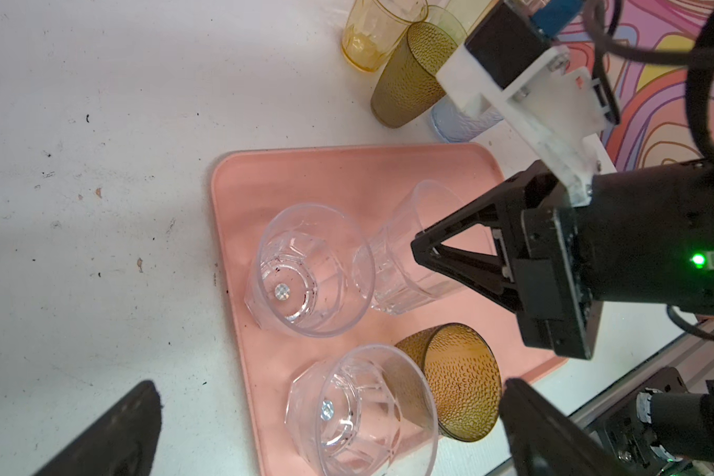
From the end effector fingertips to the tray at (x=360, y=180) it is 11.8 inches.
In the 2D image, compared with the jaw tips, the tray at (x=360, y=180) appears higher.
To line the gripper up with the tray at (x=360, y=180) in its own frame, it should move 1.4 inches to the right and 2.6 inches down.
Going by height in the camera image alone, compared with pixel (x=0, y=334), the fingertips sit lower.
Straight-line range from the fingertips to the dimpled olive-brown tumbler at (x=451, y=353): 7.7 inches.
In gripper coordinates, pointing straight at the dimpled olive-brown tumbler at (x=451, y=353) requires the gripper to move down.
